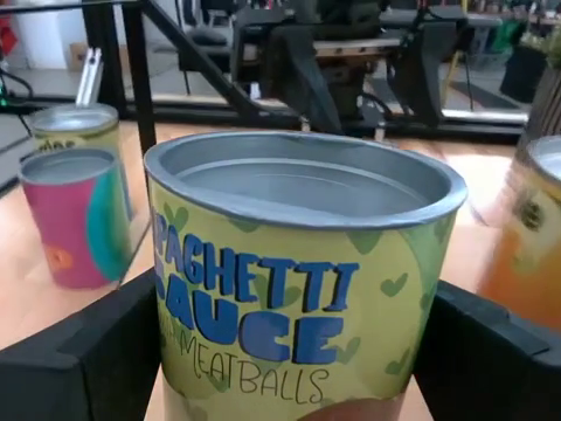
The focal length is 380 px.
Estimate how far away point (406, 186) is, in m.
0.092
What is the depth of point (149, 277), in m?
0.093
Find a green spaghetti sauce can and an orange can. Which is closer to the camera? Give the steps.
Green spaghetti sauce can: pixel (298, 267), depth ≈ 5.9 cm
Orange can: pixel (555, 274), depth ≈ 10.1 cm
Depths: 5.9 < 10.1
Closer: green spaghetti sauce can
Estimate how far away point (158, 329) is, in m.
0.088
